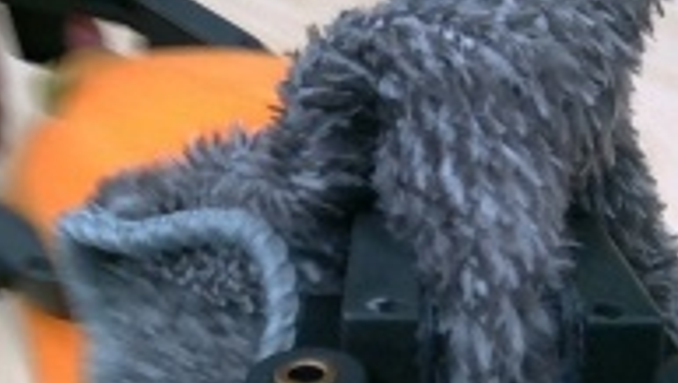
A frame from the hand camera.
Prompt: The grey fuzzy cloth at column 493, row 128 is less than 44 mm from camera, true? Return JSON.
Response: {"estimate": false}

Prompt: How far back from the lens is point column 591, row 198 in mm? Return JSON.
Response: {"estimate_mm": 89}

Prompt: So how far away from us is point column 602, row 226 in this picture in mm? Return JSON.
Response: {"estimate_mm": 86}

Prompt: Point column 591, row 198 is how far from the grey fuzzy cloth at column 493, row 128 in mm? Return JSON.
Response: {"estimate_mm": 19}

